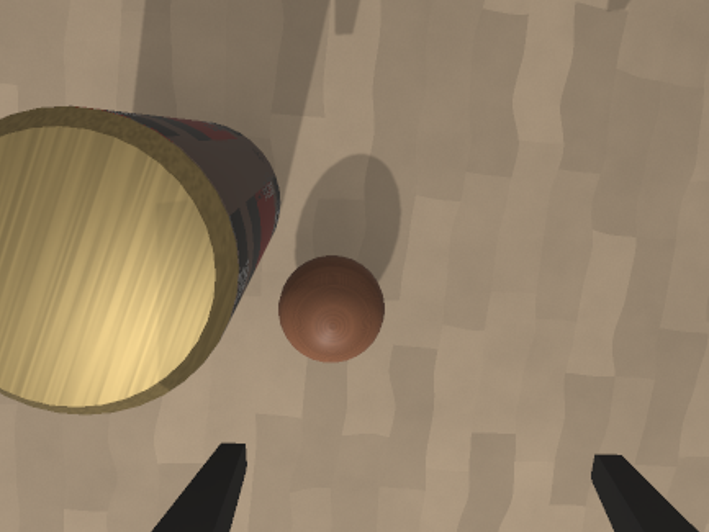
How far is the ball at <331, 308> from where the picture was taken?
The ball at <331, 308> sits about 198 mm away.
What's the distance from my viewpoint to the can at <90, 252>?
It's 108 mm away.
Calculate the distance from the ball at <331, 308> to the can at <90, 252>.
About 102 mm.
What is the range offset of pixel <326, 449> behind pixel <534, 89>?
My estimate is 35 mm.
